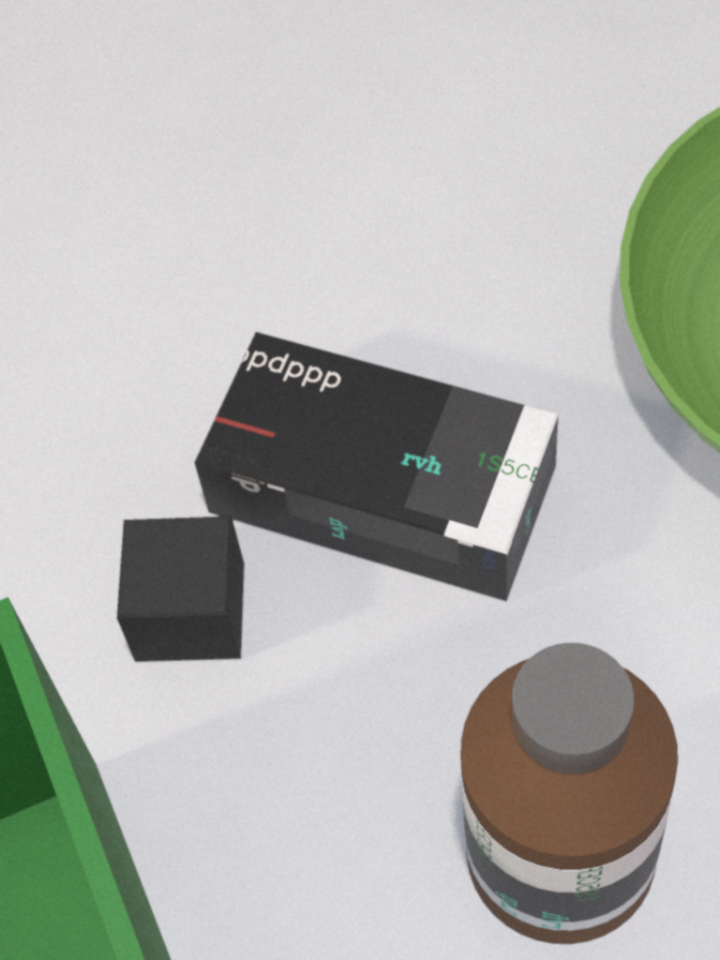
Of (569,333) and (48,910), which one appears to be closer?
(48,910)

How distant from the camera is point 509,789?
0.478 m

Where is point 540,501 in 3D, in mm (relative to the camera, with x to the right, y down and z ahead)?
(60, 7, 616)

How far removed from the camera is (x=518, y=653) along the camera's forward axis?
0.597 metres

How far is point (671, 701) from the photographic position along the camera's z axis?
1.920 feet

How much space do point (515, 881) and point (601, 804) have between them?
0.167ft

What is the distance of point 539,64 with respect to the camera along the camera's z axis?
2.357 ft

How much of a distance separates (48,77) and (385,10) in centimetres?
13.5

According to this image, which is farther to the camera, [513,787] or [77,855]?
[77,855]

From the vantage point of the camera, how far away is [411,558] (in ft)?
1.979

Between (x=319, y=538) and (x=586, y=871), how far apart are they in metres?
0.167

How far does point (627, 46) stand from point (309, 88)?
4.87 inches

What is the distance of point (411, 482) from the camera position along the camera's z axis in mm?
590

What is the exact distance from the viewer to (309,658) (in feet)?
1.972

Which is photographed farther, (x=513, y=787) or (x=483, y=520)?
(x=483, y=520)

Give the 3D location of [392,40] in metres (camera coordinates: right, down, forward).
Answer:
(0.013, -0.172, 0.730)

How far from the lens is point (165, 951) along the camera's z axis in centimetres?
54.2
